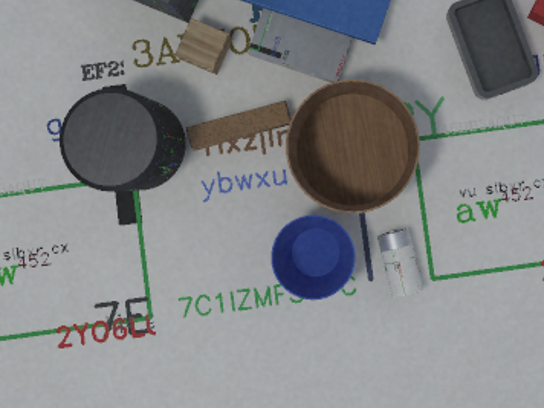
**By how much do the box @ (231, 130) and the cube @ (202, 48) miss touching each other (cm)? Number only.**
3.6

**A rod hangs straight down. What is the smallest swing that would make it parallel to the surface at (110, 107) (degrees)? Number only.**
90

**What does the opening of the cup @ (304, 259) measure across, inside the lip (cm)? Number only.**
6.1

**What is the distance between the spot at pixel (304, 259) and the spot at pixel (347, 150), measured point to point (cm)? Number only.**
9.4

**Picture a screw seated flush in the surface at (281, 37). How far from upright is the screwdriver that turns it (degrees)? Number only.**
0

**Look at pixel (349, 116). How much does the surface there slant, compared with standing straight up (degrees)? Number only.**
90

